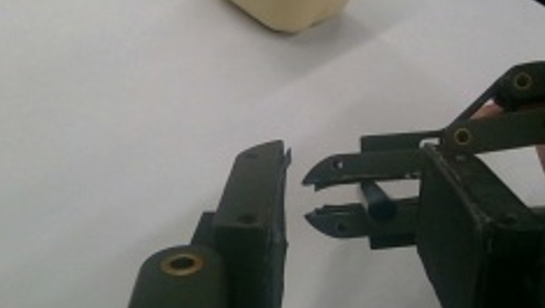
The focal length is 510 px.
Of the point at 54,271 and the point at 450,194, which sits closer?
the point at 450,194

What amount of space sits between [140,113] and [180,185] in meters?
0.051

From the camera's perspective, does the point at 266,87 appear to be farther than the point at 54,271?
Yes

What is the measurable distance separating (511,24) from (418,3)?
8.8 cm

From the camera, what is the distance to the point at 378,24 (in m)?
0.384

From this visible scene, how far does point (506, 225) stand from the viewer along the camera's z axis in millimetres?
72

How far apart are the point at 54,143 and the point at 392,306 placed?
0.175 meters

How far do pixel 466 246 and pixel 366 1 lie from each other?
35.6 cm

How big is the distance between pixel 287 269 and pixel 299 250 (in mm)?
12

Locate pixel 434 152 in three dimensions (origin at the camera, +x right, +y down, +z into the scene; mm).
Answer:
(33, 0, 100)

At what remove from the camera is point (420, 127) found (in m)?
0.314

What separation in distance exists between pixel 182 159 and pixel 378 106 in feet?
0.434

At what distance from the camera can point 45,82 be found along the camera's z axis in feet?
0.889

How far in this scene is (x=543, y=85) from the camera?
0.141 meters

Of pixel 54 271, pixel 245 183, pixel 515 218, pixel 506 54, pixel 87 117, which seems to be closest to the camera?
pixel 515 218

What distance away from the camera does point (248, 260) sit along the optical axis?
0.258 ft

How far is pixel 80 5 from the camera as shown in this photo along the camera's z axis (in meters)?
0.319

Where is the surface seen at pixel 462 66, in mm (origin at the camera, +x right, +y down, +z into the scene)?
(142, -65, 372)

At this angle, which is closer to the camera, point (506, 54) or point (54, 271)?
point (54, 271)

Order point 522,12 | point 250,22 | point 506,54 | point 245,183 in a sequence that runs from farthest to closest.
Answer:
point 522,12, point 506,54, point 250,22, point 245,183

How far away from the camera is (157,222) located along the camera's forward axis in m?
0.228

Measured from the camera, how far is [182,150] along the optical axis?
26.0cm

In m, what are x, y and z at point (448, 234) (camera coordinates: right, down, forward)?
(0.031, 0.014, 0.087)
